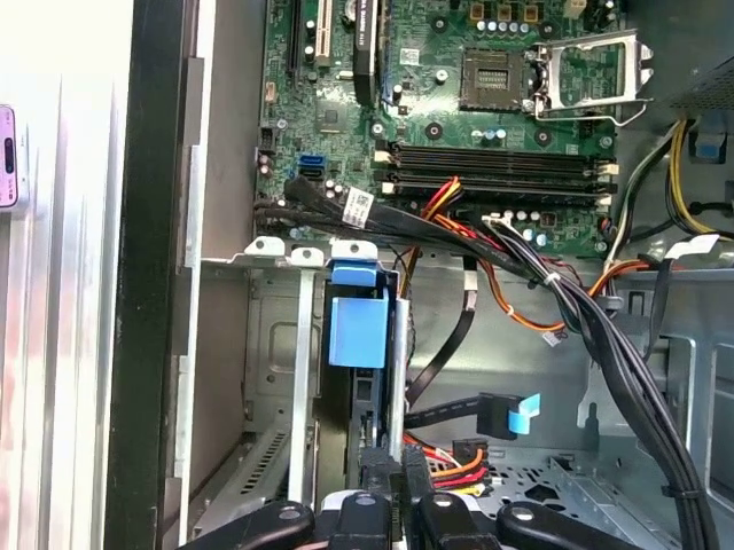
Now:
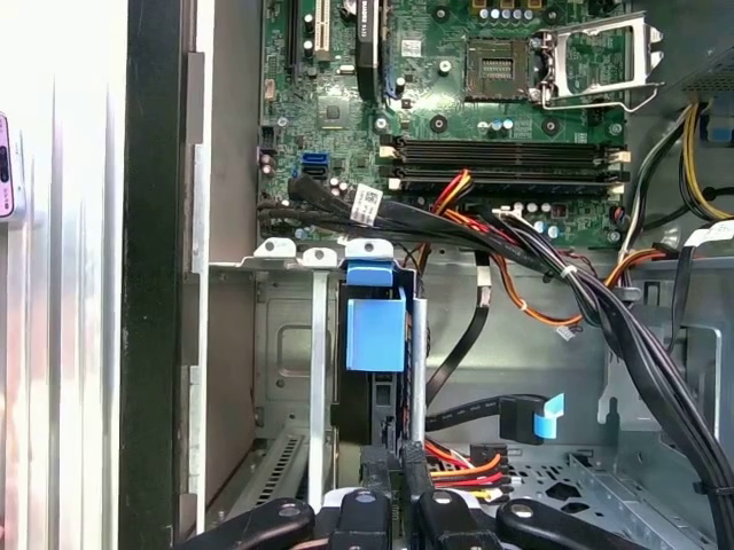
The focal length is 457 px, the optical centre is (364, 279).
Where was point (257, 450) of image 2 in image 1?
[246, 444]
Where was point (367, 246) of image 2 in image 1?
[353, 248]
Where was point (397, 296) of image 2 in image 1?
[380, 296]
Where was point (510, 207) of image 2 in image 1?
[500, 215]
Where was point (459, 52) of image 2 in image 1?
[456, 62]
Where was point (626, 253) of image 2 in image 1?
[612, 263]
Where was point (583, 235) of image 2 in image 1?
[571, 244]
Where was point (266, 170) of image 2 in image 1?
[264, 170]
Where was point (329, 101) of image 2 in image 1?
[328, 105]
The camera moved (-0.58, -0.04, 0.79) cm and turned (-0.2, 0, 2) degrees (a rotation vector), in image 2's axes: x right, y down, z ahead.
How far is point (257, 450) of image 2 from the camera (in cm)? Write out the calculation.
Same point in image 1: (246, 444)
Lens distortion: small
Corrected for the turn = (246, 444) rotated by (0.2, 0, -2) degrees = (252, 446)
Disparity in x = 252 − 257 = -5 px, too small to triangulate
Estimated depth ≈ 31.1 cm
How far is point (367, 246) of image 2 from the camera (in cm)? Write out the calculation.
Same point in image 1: (353, 248)
Lens distortion: small
Corrected for the turn = (353, 248) rotated by (0.2, 0, -2) degrees = (352, 247)
Disparity in x = 352 − 367 = -15 px
Pixels from centre = 352 − 364 = -12 px
Depth = (focal length × move right − pixels from centre × move ahead) / disparity = (457 × (-0.58) − (-12) × 0.79) / (-15) = (-265.06 − (-9.48)) / (-15) = -255.58 / (-15) = 17.0 cm
